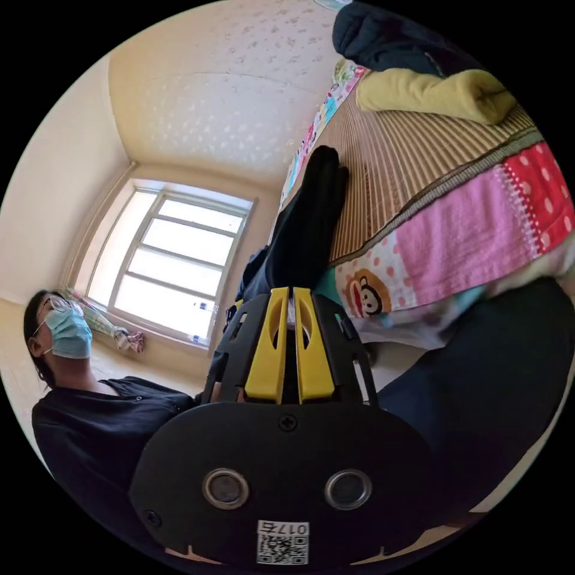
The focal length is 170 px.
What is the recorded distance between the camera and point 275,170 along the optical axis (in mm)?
1745

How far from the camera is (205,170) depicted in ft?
5.754

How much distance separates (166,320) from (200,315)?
1.395ft

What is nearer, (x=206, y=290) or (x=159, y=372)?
(x=159, y=372)

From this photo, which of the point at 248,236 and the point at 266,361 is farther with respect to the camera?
the point at 248,236

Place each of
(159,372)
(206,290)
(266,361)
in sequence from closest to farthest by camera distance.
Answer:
(266,361)
(159,372)
(206,290)

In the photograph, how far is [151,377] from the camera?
46.21 inches

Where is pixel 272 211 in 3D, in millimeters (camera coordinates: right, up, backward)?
(-208, 1087, -2041)

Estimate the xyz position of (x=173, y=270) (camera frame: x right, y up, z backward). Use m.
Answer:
(-1.400, 0.291, -1.755)

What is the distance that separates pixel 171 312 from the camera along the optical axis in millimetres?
1674

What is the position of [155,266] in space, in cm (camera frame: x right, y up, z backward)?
(-164.8, 34.1, -168.4)

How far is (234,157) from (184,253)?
1331 mm

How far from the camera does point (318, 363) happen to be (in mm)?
69

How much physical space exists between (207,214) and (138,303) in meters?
1.448

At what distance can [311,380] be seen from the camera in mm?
63

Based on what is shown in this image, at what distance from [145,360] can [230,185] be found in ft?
7.804

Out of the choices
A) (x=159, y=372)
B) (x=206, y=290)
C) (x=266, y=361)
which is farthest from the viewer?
(x=206, y=290)

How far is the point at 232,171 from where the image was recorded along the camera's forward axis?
1.790 m

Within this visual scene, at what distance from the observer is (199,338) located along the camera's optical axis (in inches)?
66.03

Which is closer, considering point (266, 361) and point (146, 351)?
point (266, 361)

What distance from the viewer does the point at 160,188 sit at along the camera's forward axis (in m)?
1.719

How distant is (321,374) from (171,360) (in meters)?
2.037

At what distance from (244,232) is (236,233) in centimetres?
17.8
